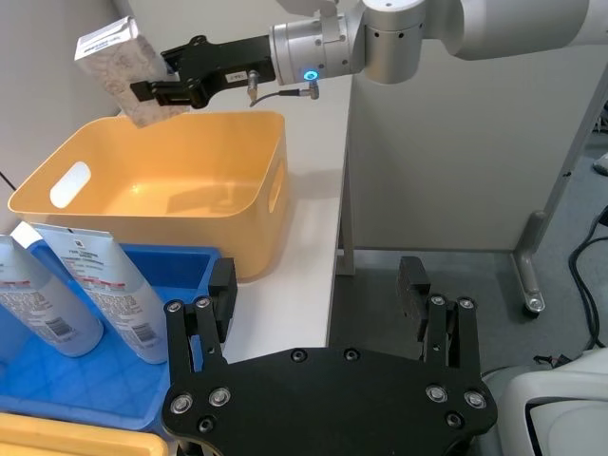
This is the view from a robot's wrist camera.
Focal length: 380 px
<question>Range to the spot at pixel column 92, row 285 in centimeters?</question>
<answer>30.9 centimetres.</answer>
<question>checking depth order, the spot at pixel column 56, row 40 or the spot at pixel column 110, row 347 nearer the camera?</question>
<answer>The spot at pixel column 110, row 347.</answer>
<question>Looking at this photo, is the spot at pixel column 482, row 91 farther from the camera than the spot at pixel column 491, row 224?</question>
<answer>Nope.</answer>
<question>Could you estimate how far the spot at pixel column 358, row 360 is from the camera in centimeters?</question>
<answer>12.2 centimetres.</answer>
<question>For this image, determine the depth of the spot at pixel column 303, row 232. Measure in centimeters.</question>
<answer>52.1 centimetres.</answer>
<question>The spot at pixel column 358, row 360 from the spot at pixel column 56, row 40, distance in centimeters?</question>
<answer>74.6 centimetres.</answer>
